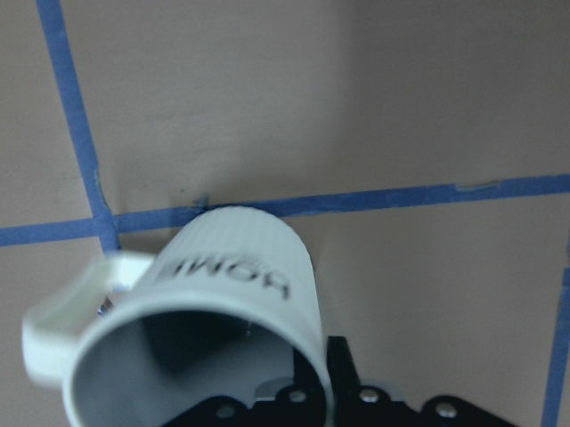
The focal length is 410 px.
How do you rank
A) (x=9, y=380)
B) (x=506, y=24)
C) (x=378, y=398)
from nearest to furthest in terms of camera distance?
(x=378, y=398) < (x=506, y=24) < (x=9, y=380)

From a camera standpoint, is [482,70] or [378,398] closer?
[378,398]

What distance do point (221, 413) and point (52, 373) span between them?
0.112 metres

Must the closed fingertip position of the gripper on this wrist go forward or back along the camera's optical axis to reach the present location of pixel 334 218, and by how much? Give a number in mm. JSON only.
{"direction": "forward", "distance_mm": 49}

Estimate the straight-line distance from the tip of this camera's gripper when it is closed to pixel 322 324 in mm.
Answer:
70

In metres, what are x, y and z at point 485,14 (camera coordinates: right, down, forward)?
(0.085, -0.086, 0.177)

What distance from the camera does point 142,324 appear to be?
7.00 inches

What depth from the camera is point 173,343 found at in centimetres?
19.6

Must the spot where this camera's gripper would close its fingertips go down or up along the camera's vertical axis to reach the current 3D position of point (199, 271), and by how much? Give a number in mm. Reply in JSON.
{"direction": "up", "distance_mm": 38}

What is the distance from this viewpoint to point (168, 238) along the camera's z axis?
21.4cm

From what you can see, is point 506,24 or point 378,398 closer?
point 378,398

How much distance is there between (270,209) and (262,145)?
0.032 m

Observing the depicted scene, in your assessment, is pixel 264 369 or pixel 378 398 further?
pixel 264 369

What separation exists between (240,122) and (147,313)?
0.311ft

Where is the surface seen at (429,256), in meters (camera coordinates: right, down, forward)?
(0.074, 0.022, 0.215)

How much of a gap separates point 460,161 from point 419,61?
0.168ft

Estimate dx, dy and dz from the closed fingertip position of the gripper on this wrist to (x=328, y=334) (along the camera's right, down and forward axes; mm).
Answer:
(10, 9, 72)

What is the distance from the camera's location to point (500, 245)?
0.213 metres

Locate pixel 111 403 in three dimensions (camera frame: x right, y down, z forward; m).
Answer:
(-0.064, 0.069, 0.151)

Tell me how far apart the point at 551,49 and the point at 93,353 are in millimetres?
223

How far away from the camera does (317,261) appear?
0.711ft

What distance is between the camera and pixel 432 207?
0.206m

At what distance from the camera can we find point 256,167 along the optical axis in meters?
0.201

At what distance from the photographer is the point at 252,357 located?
0.207 m

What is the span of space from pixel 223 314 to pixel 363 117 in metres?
0.126

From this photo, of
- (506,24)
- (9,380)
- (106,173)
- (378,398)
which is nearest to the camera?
(378,398)

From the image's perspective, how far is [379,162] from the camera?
19.9cm
